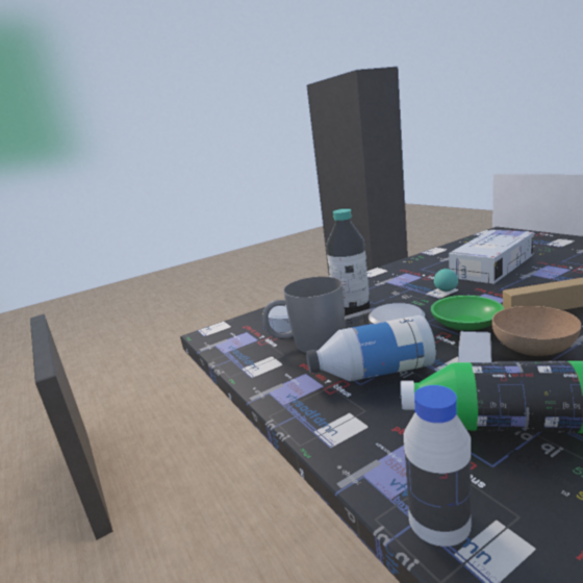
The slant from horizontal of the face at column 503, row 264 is 90°.
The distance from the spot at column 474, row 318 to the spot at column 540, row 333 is 103 millimeters.
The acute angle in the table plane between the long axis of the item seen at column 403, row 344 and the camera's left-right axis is 8°.
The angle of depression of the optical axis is 20°.
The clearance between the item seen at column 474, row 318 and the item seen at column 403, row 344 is 65 millimeters.
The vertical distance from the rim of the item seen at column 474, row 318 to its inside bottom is 24 millimeters.
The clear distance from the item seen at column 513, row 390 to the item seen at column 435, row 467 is 75 millimeters.
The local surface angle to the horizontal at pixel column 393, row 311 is 0°.
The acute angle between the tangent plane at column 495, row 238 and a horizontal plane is 0°.
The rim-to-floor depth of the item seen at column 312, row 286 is 93 millimeters.
